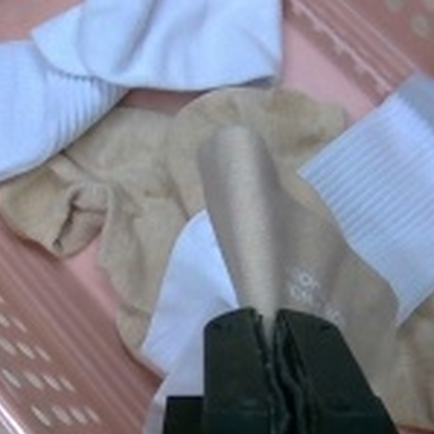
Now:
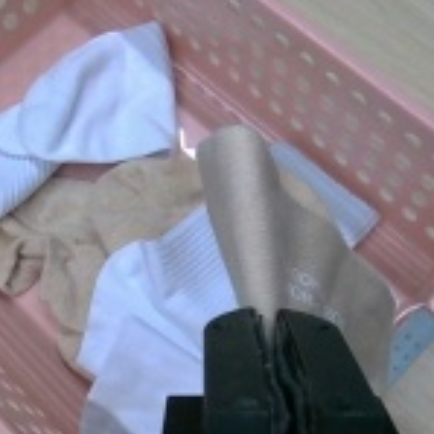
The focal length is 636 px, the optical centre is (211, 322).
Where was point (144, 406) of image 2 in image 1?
hidden
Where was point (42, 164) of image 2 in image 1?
[106, 88]
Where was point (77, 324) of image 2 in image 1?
[143, 303]
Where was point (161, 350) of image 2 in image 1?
hidden
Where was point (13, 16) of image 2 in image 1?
out of view
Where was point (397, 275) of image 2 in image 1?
out of view
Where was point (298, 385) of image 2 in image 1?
on the gripper
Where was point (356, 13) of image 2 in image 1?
out of view
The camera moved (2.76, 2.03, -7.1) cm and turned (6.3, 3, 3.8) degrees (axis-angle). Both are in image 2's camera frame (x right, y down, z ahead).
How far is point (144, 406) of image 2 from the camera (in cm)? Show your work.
Same point in image 1: hidden, so can't triangulate
Depth by eye ≈ 30.1 cm
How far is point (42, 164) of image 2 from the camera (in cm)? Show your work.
Same point in image 1: (106, 88)
Lens distortion: small
Without the rotation = (106, 88) rotated by (-6.3, -3, -3.8) degrees = (63, 171)
Disparity in x = 63 − 42 = 21 px
Pixels from centre = 63 − 211 = -148 px
Depth = (focal length × move right − pixels from centre × move ahead) / disparity = (636 × 2.76 − (-148) × (-7.1)) / 21 = (1755.36 − 1050.8) / 21 = 704.56 / 21 = 33.6 cm
